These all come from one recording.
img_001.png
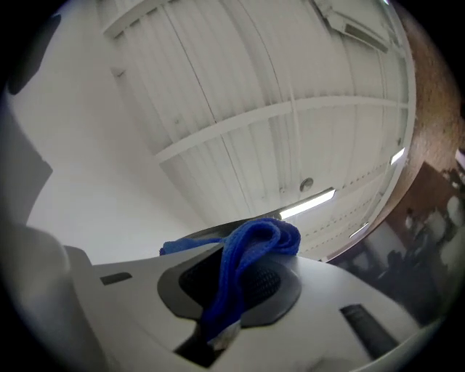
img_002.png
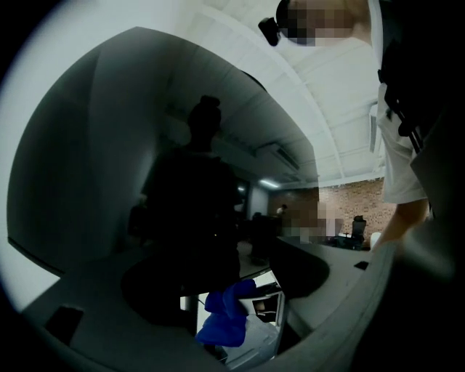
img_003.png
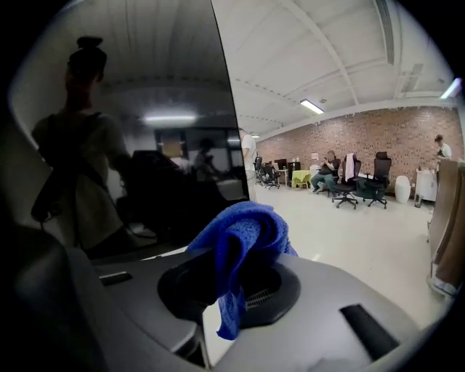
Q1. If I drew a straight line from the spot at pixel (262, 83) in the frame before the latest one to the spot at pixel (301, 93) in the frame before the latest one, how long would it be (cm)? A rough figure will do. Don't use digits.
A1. sixty-three centimetres

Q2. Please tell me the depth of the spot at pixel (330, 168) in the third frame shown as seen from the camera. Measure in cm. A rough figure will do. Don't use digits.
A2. two hundred fifty-nine centimetres

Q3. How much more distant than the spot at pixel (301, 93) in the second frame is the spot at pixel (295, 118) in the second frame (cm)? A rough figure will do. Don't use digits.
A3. fifty centimetres

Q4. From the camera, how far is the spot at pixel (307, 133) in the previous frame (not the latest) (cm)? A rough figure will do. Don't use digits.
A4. two hundred one centimetres

